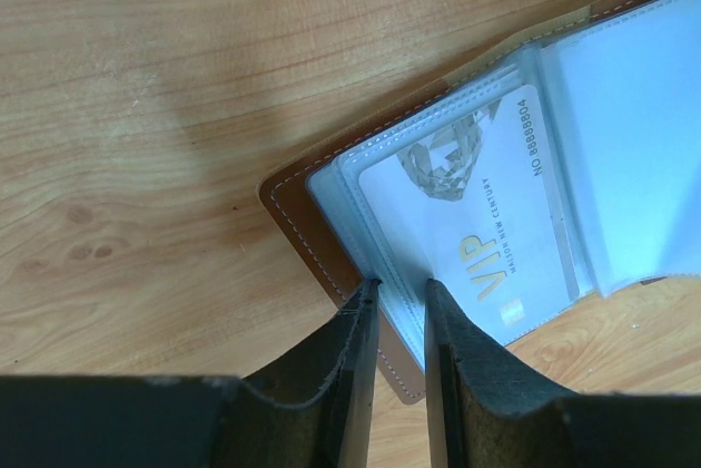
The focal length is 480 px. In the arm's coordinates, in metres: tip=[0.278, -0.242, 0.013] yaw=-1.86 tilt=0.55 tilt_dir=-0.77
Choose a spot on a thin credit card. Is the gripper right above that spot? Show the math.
Thin credit card: at (455, 191)
Spot straight below the gripper: (399, 288)
Gap right in the picture ≈ 0.015 m
Gap up in the picture ≈ 0.031 m
Picture right, in the arm's axes = (cos(yaw), sin(yaw)) = (cos(-1.86), sin(-1.86)) = (-0.285, -0.958)
Picture up, in the arm's axes = (-sin(yaw), cos(yaw)) = (0.958, -0.285)
Move = gap right × picture right + gap up × picture up = 0.015 × (-0.285, -0.958) + 0.031 × (0.958, -0.285) = (0.025, -0.023) m
Target = tip + move = (0.278, -0.242) + (0.025, -0.023) = (0.303, -0.265) m
Length of the move = √(0.025² + (-0.023)²) = 0.034 m
Lined up (within 0.02 m)? 0.034 ≥ 0.02, so no
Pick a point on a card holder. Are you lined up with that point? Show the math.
Card holder: at (307, 191)
Spot straight below the gripper: (399, 288)
Gap right in the picture ≈ -0.026 m
Gap up in the picture ≈ 0.033 m
Picture right, in the arm's axes = (cos(yaw), sin(yaw)) = (cos(-1.86), sin(-1.86)) = (-0.285, -0.958)
Picture up, in the arm's axes = (-sin(yaw), cos(yaw)) = (0.958, -0.285)
Move = gap right × picture right + gap up × picture up = -0.026 × (-0.285, -0.958) + 0.033 × (0.958, -0.285) = (0.039, 0.016) m
Target = tip + move = (0.278, -0.242) + (0.039, 0.016) = (0.317, -0.226) m
Length of the move = √(0.039² + 0.016²) = 0.042 m
Lined up (within 0.02 m)? 0.042 ≥ 0.02, so no
